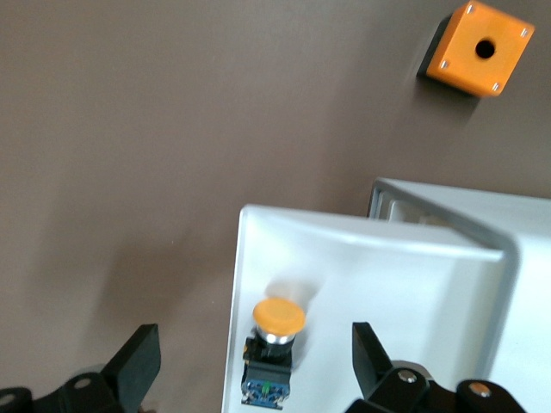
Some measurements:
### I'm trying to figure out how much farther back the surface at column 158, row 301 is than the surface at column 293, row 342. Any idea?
10.2 in

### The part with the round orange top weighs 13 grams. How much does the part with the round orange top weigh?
13 grams

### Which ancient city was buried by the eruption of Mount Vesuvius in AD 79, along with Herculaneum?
Pompeii was buried by that eruption.

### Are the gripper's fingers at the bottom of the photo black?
Yes, they are black.

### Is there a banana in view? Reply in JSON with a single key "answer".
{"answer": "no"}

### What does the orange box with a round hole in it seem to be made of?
It seems to be made of plastic.

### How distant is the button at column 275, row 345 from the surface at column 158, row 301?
12.6 in

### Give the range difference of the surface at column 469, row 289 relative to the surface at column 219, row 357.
-11.7 in

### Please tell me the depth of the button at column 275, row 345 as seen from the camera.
9.3 in

